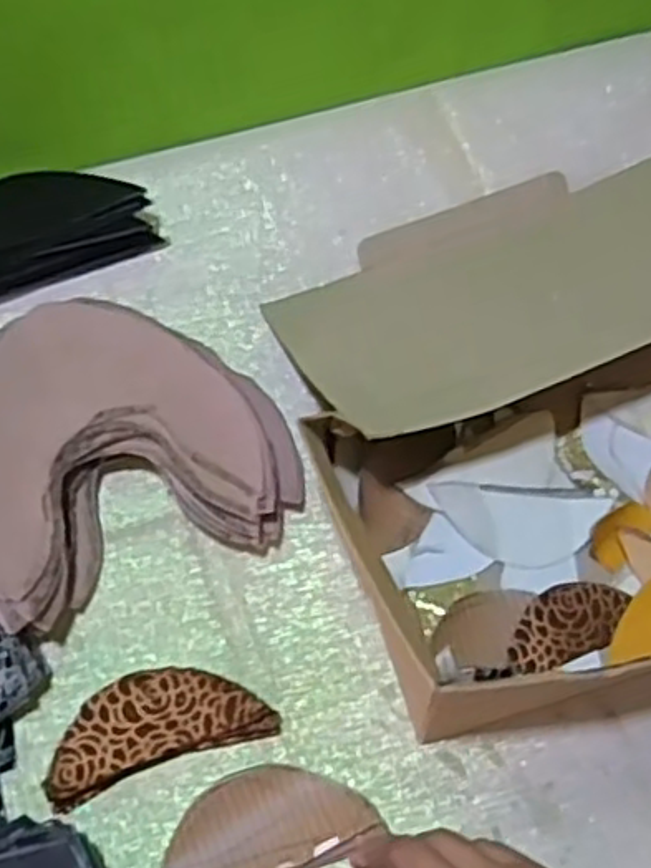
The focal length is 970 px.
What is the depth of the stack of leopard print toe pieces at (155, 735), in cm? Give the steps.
Edge pixels: (45, 798), (279, 712)
Actual size ≈ 13.2 cm
Size in pixels = √((279 − 45)² + (798 − 712)²) = 249 px
Depth = focal length × actual size ÷ size in pixels = 970 × 13.2 ÷ 249 = 51.4 cm
